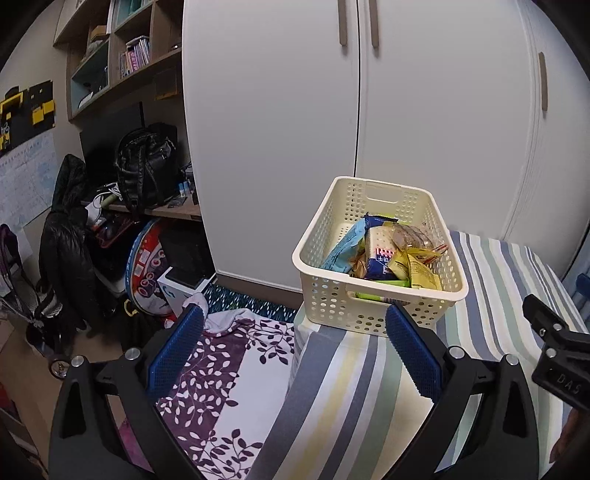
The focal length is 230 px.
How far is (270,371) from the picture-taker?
59.3 cm

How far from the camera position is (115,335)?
0.94 meters

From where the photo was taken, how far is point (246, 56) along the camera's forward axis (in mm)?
377

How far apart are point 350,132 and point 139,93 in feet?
4.27

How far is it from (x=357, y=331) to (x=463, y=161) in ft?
1.38

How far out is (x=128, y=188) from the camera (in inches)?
27.42

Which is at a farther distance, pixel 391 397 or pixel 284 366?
pixel 284 366

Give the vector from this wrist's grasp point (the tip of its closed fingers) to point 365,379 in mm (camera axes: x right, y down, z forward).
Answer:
(68, 92, 44)

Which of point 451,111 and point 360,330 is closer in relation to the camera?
point 360,330

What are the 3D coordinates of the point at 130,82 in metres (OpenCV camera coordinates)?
(-0.826, -0.818, 0.710)

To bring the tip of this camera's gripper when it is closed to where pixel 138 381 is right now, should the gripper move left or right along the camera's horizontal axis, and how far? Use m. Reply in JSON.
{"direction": "left", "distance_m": 0.048}

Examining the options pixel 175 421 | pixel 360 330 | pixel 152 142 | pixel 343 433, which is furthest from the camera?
pixel 152 142

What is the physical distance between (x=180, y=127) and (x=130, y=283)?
2.539ft

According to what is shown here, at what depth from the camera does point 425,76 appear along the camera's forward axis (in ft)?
0.99

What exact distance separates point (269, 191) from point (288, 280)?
0.30 metres

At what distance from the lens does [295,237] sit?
0.62m

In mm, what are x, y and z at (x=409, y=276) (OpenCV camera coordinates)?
(124, 36, 216)

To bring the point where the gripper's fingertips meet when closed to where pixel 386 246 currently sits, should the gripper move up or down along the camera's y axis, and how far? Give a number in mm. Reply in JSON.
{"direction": "up", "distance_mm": 30}

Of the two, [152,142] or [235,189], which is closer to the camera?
[235,189]

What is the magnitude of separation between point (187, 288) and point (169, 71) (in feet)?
3.23

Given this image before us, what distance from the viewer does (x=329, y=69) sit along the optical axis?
1.174 feet

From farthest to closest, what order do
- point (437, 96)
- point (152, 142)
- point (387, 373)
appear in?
point (152, 142) > point (437, 96) > point (387, 373)

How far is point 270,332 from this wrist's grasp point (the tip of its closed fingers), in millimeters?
616

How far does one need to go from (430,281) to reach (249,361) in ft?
1.92

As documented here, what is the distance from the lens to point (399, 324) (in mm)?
94

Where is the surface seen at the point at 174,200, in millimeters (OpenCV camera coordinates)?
(-462, -165, 802)

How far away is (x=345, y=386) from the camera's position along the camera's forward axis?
17.2 cm
